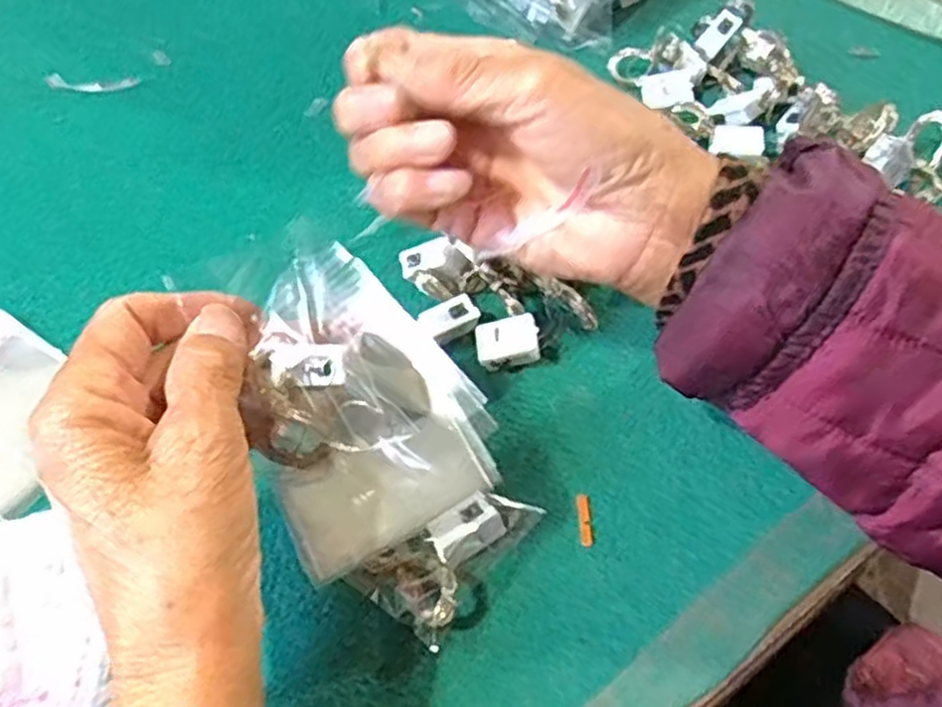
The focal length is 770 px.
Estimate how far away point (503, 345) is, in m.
0.34
